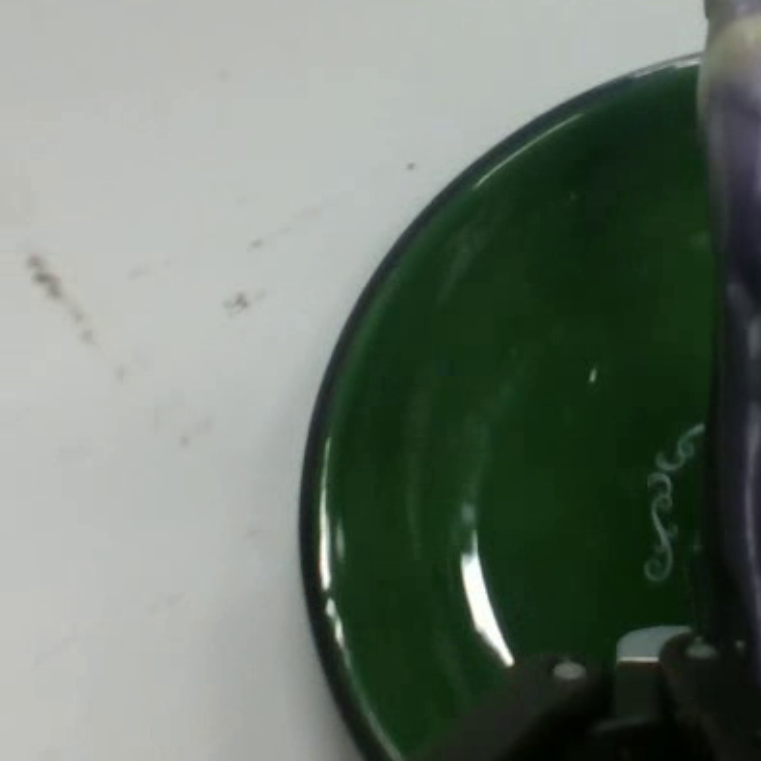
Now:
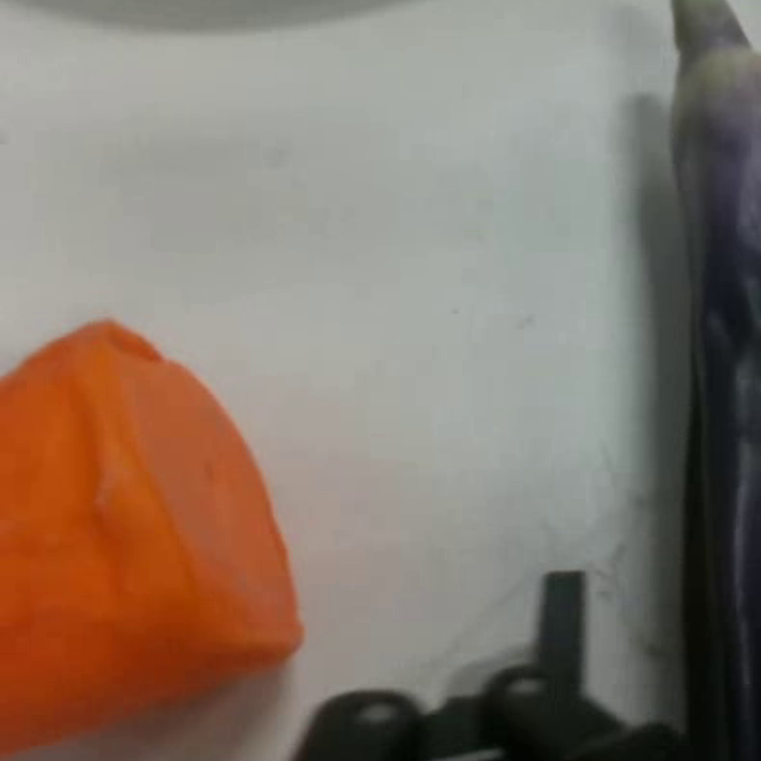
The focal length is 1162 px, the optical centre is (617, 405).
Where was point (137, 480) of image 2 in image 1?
out of view
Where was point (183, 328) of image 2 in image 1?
out of view
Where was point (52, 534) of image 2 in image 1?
out of view
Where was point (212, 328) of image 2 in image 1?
out of view
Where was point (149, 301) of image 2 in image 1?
out of view
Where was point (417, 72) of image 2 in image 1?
out of view
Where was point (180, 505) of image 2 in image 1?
out of view
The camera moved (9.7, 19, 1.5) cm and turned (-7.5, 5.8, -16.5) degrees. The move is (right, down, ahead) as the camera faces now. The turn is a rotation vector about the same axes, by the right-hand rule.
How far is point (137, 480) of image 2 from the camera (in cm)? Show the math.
Same point in image 1: out of view, so can't triangulate
Estimated depth ~ 17.2 cm
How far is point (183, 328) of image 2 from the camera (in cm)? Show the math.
Same point in image 1: out of view, so can't triangulate
Estimated depth ~ 22.9 cm
